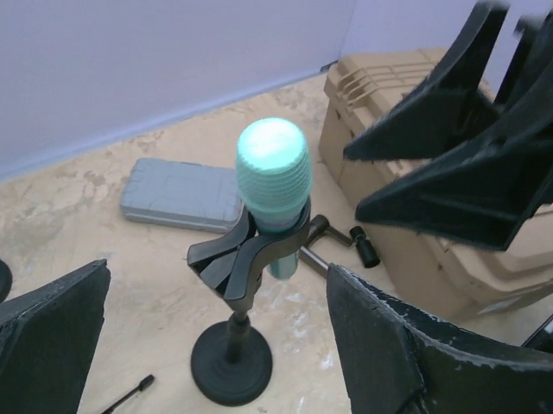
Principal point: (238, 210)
### Quick one: the microphone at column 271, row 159 relative to the gripper fingertips, in m, axes x right, y down, z forward?
[0.025, -0.050, 0.038]

